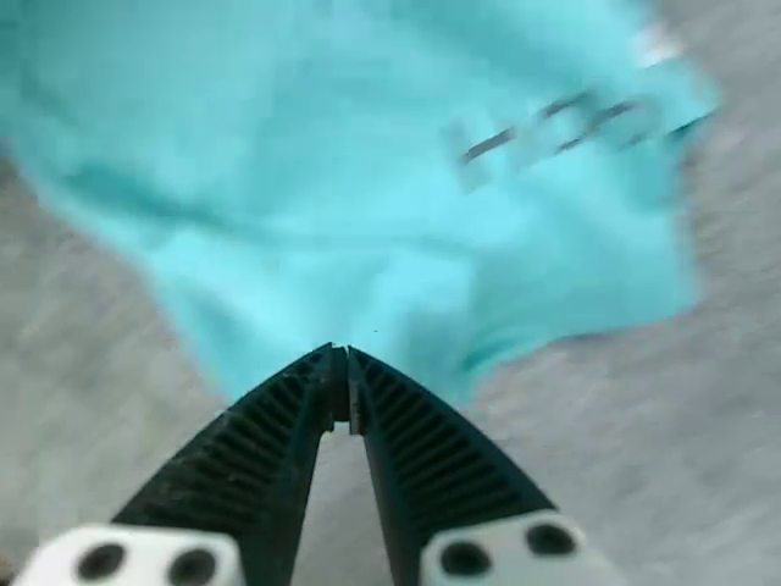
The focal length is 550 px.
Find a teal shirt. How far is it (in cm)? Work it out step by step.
Position in the image: (366, 182)
Endpoints: (42, 200), (675, 200)
Apparent span = 675 - 42 = 633 px
True span ~ 19.6 cm
Distance from the camera = focal length * true span / apparent span = 550 * 19.6 / 633 = 17.0 cm
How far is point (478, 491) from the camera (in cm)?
8.8
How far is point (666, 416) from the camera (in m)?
0.211
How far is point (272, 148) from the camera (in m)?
0.166
